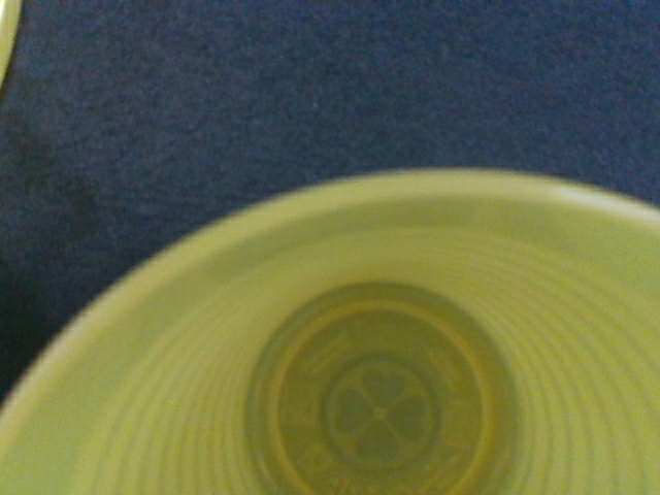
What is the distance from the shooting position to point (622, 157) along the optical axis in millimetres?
126

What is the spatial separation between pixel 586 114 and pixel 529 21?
22mm

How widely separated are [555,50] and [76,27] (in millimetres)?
96

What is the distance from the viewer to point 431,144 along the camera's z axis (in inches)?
5.00

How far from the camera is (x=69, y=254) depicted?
128 millimetres

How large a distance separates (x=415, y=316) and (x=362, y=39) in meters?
0.057

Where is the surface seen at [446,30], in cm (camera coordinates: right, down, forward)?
(2.3, -4.4, 12.7)

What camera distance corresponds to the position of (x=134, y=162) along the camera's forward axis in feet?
0.420

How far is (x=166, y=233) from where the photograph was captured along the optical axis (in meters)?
0.128

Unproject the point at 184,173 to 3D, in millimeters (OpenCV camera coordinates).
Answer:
(-30, -15, 128)

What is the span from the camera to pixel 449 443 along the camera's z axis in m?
0.125

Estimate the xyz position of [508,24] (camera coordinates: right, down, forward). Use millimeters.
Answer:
(36, -45, 127)

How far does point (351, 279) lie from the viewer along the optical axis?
120mm

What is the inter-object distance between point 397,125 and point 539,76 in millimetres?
30

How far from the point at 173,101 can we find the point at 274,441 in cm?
7.1

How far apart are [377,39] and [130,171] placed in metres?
0.057

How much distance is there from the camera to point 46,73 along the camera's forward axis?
128 millimetres

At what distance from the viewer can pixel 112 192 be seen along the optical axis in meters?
0.128
